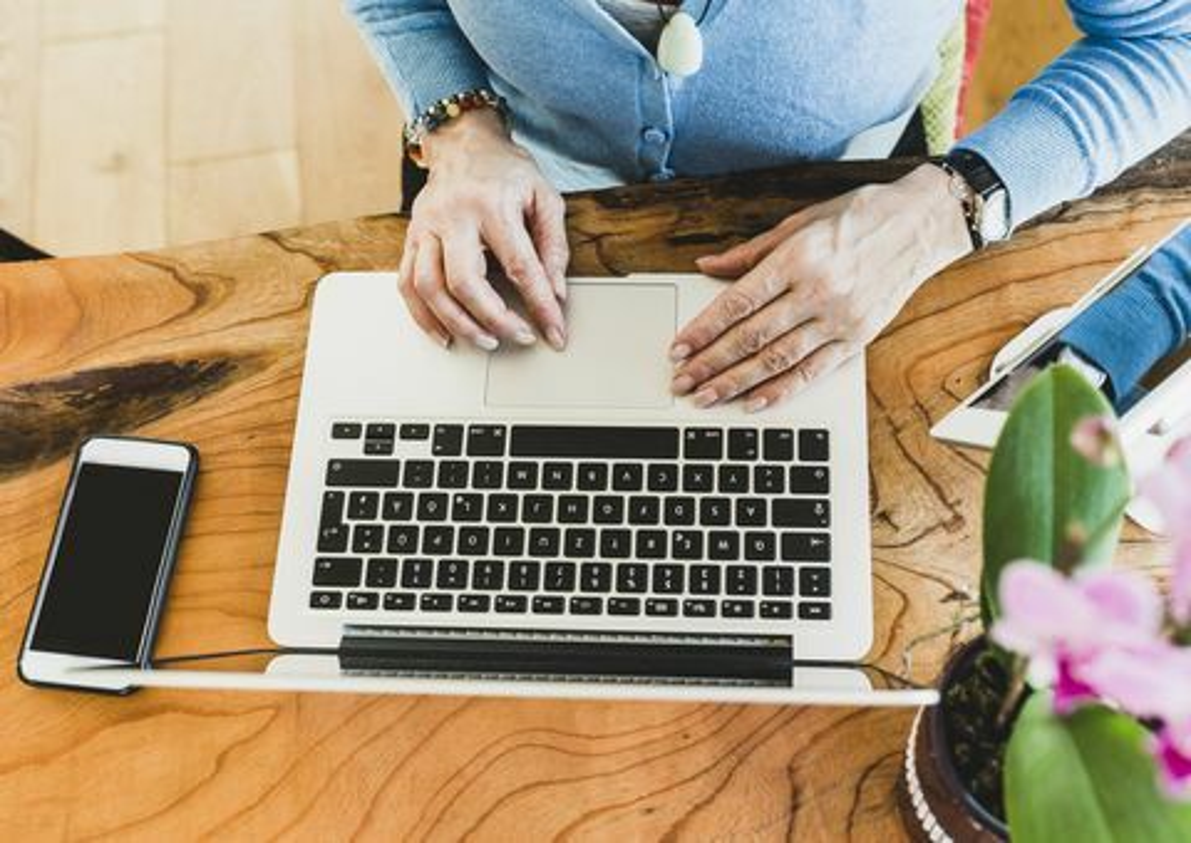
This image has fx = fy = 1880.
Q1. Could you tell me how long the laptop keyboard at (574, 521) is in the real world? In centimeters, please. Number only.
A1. 26.9

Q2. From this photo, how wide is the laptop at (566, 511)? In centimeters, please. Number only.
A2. 31.0

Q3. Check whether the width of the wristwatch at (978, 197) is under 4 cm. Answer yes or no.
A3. Yes.

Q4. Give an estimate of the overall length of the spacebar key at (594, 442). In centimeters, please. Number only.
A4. 8.8

